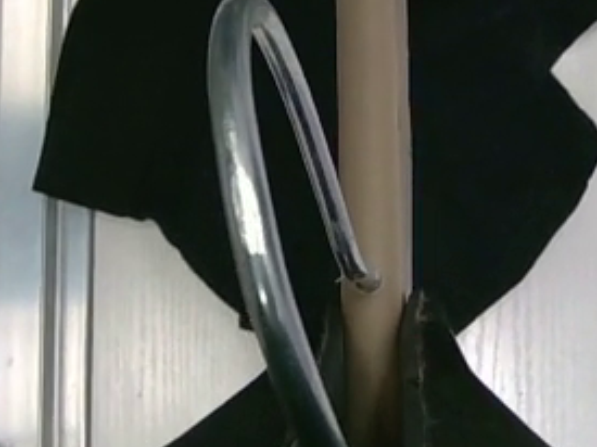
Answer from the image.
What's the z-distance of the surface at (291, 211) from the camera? I'd estimate 348 mm.
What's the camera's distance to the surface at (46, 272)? Around 375 mm.
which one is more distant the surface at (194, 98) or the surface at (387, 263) The surface at (194, 98) is more distant.
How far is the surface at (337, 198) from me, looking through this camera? It's 136 mm away.
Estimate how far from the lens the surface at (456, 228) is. Looks like 349 mm.
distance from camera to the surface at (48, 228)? Looks like 375 mm.
